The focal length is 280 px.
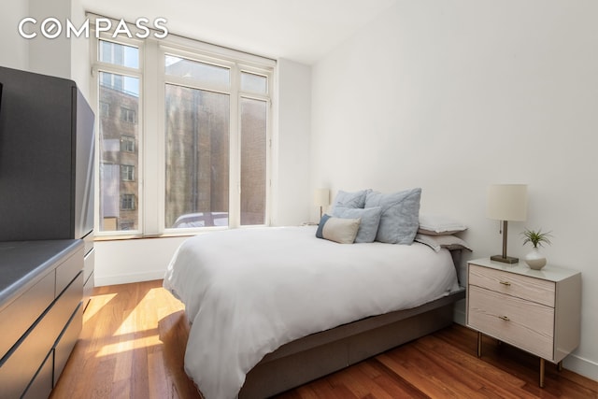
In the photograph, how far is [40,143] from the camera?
65.2 inches

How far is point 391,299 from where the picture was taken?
1749 mm

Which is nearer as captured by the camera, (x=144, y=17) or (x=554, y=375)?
(x=554, y=375)

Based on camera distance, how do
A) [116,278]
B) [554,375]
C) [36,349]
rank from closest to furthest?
1. [36,349]
2. [554,375]
3. [116,278]

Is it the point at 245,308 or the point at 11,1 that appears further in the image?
the point at 11,1

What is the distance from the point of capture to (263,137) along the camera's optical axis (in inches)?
173

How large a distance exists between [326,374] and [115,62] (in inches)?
159

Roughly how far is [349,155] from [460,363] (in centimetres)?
248

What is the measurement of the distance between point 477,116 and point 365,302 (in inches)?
70.1

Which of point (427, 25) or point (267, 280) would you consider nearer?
point (267, 280)

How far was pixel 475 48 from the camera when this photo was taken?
7.63 ft

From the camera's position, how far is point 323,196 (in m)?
3.86

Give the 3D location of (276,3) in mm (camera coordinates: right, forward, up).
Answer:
(-243, 3010, 2080)

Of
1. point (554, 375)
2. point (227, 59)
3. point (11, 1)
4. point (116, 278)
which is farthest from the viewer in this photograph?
point (227, 59)

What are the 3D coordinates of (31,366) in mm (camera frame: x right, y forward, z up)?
(-1040, 1104, -650)

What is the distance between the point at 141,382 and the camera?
158 cm

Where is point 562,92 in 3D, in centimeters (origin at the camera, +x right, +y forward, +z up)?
(170, 183, 69)

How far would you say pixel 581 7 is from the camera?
1760mm

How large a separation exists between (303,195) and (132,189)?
91.7 inches

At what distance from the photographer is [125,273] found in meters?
3.33

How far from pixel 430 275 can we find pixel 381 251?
15.6 inches

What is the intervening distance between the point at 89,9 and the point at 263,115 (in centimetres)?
232

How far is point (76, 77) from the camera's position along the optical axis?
2777 mm
